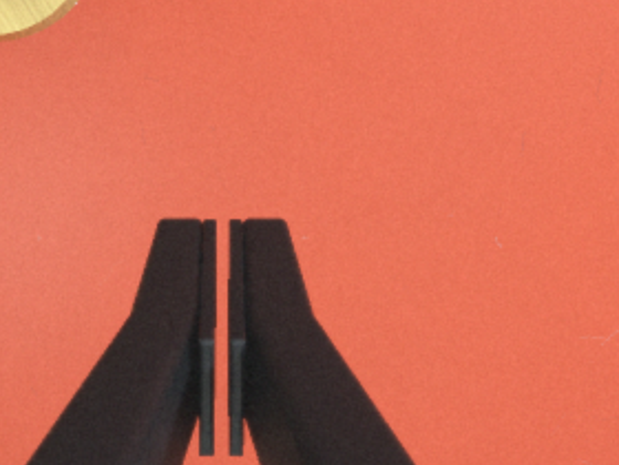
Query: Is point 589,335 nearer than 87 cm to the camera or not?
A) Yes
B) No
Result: A) Yes
